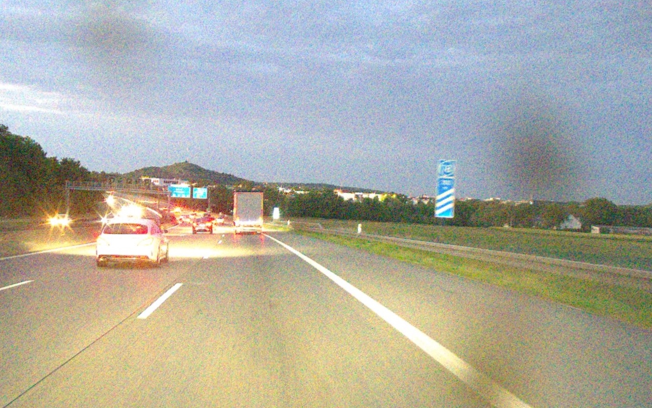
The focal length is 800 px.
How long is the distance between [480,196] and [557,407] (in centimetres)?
2552

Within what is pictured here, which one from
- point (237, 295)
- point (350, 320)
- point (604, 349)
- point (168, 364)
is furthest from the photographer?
point (237, 295)

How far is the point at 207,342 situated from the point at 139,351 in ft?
3.53

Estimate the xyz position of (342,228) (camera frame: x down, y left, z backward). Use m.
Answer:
(1.66, -1.18, -56.46)

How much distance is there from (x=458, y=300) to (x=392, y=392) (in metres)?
8.56

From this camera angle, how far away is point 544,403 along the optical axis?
675cm

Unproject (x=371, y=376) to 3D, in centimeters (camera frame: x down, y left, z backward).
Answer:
(162, -45, -787)

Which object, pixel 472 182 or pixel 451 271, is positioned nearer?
pixel 451 271

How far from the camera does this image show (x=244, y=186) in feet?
239

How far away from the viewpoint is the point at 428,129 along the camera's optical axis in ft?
104

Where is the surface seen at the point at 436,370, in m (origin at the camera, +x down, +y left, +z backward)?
(1.62, -1.12, -8.19)

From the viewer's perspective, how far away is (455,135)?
31.8 m

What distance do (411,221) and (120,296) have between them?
1851 centimetres

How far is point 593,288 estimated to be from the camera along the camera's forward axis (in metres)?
16.2

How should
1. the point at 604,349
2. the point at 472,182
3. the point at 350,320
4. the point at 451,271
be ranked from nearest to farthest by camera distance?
the point at 604,349 → the point at 350,320 → the point at 451,271 → the point at 472,182

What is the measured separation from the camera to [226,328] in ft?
36.3

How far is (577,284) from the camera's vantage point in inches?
667

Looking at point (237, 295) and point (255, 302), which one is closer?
point (255, 302)

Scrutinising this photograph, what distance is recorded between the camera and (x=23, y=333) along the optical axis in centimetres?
1019

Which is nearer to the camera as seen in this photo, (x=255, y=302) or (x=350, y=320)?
(x=350, y=320)

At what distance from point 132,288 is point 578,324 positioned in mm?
9313

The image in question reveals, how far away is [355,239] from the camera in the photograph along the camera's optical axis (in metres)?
47.9

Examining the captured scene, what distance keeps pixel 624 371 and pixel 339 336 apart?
3.61 metres
